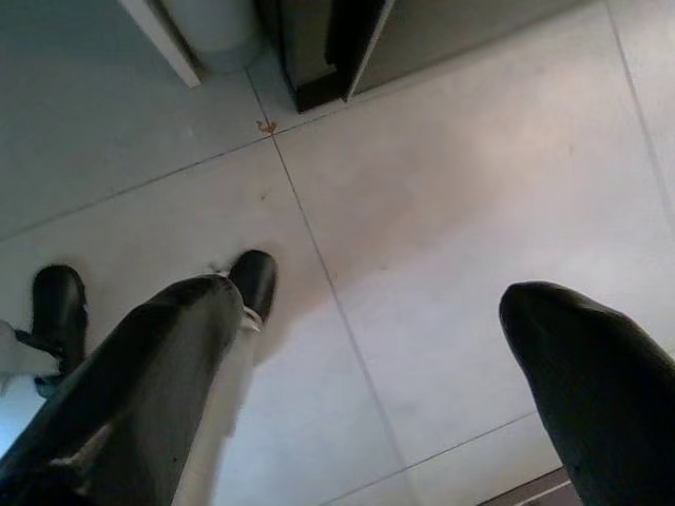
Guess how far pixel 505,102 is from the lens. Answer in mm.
About 656 millimetres.
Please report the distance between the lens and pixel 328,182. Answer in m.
0.636 metres or so.
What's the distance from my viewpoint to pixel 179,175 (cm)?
About 62.0 centimetres.
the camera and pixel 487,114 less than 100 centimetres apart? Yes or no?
yes
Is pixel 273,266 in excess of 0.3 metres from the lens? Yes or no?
yes
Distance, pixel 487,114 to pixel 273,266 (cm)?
My estimate is 40.0 centimetres.
